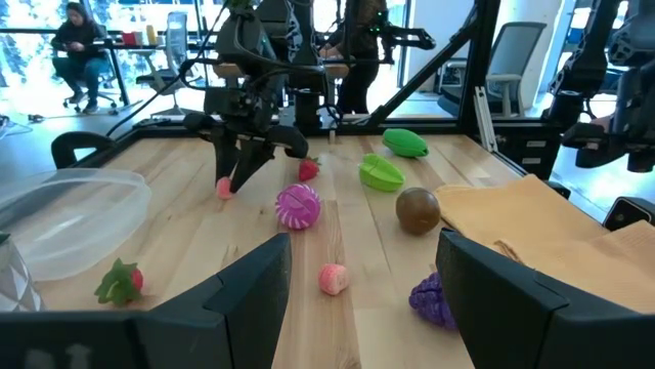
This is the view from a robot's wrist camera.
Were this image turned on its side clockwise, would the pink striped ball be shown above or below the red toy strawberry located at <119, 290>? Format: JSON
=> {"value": "below"}
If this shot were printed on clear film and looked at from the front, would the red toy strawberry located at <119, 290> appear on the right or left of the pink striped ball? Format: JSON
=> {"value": "left"}
